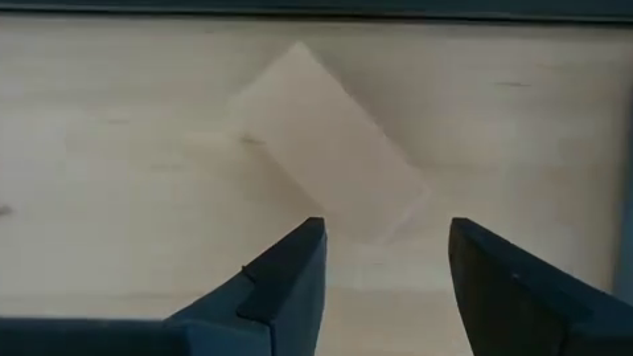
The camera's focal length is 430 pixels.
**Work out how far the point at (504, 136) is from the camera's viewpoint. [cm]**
Depth: 16.0 centimeters.

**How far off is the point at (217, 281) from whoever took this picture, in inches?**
I'd estimate 6.7 inches.

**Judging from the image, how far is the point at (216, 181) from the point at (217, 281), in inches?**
It's about 1.5 inches.

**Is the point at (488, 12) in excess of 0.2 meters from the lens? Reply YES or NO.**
NO

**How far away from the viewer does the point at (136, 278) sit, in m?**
About 0.169 meters from the camera.

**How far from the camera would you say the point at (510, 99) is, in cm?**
The point at (510, 99) sits about 15.8 centimeters away.

